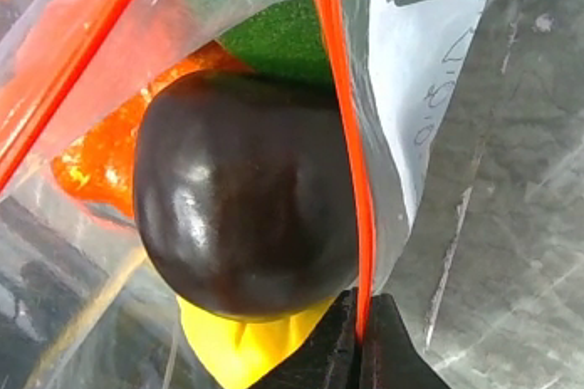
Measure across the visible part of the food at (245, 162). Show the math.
True size ≈ 6.0 cm
Opposite edges: (245, 76), (245, 319)
Size in the image = 319 − 76 = 243 px
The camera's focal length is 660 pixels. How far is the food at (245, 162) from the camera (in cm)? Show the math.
Depth = focal length × true size ÷ size in the image = 660 × 6.0 ÷ 243 = 16.3 cm
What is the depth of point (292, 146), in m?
0.153
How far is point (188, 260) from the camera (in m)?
0.153
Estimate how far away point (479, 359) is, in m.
0.272
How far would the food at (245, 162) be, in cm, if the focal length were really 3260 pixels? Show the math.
Depth = focal length × true size ÷ size in the image = 3260 × 6.0 ÷ 243 = 80.5 cm
